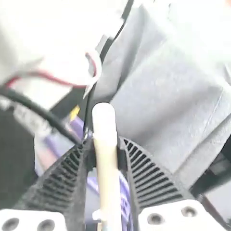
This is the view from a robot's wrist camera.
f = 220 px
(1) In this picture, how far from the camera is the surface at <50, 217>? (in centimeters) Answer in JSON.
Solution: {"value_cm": 7.2}
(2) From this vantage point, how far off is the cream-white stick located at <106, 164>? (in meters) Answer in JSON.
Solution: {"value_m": 0.128}
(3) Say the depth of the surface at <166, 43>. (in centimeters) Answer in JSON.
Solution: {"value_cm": 59.3}
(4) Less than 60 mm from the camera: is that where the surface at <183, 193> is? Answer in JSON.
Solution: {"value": false}
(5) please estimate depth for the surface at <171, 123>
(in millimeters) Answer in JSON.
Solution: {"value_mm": 580}
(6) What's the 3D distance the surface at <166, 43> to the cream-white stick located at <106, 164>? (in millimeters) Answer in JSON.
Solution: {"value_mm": 538}
